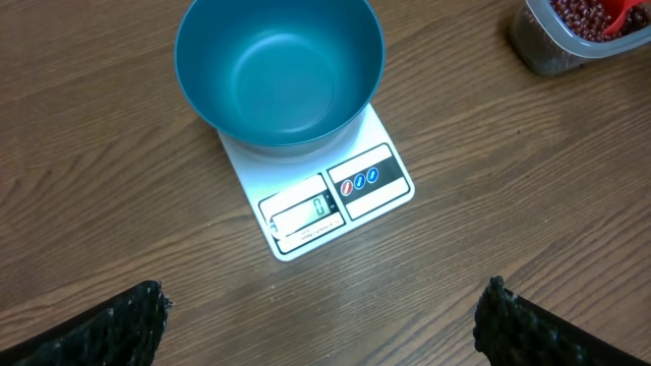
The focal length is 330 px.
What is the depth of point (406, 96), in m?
0.370
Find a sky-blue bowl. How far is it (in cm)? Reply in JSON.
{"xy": [279, 59], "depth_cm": 32.7}
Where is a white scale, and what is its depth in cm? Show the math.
Location: (321, 191)
Endpoints: (249, 200), (387, 136)
Apparent size = √((387 - 249)² + (200 - 136)²) = 152 px
Actual size ≈ 15.0 cm
Depth = focal length × actual size / apparent size = 330 × 15.0 / 152 = 32.6 cm
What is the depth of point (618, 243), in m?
0.340
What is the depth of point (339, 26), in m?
0.313
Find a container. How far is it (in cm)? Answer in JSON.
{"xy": [554, 51], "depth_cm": 33.7}
